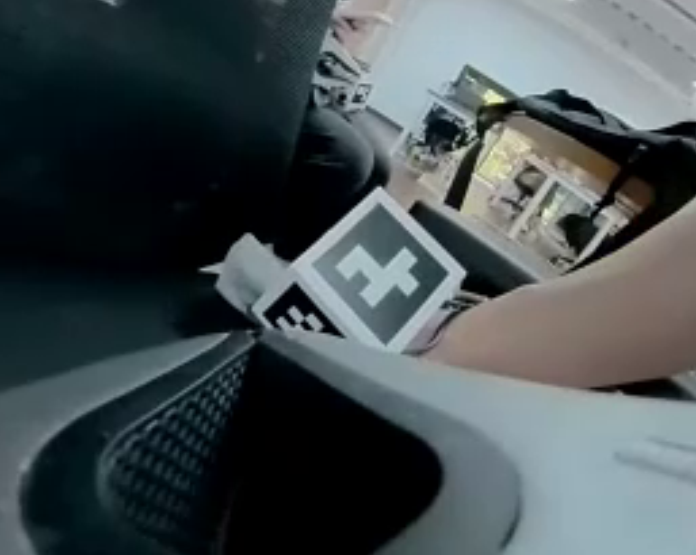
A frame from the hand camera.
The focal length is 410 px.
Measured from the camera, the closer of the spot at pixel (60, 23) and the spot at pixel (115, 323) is the spot at pixel (60, 23).
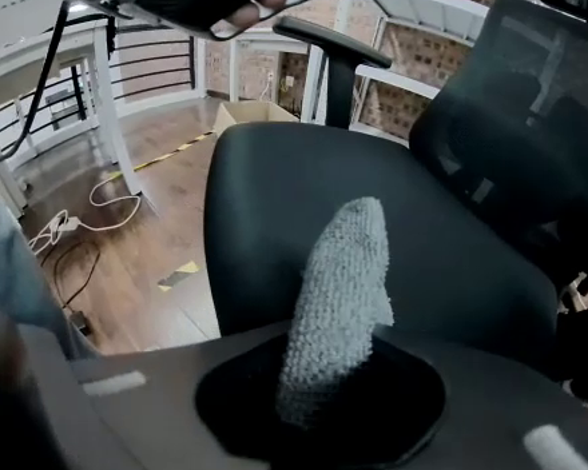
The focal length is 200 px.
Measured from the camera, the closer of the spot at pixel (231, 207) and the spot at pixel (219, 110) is the spot at pixel (231, 207).
